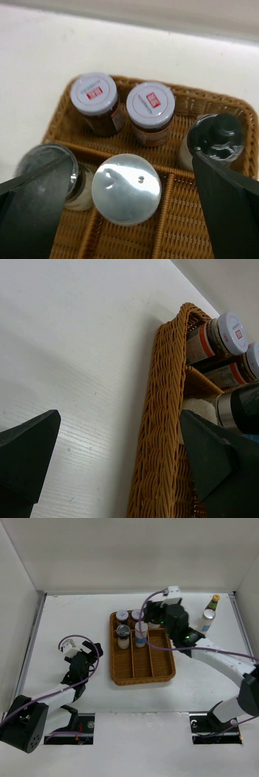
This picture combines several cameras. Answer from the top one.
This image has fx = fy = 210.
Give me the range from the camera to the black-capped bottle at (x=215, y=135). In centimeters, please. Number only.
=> 21.2
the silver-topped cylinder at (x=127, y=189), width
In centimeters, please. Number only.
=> 5.8
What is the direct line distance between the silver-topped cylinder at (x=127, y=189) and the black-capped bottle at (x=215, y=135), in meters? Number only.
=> 0.104
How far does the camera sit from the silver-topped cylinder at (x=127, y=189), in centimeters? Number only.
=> 17.3
